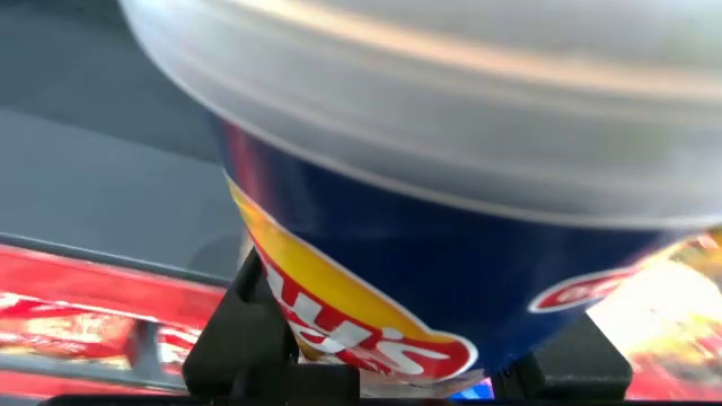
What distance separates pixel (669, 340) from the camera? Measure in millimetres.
278
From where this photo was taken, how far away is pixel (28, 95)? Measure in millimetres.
328
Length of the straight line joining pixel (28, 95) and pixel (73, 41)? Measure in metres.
0.096
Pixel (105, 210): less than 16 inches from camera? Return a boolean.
True
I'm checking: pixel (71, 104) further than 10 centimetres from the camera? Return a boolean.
True
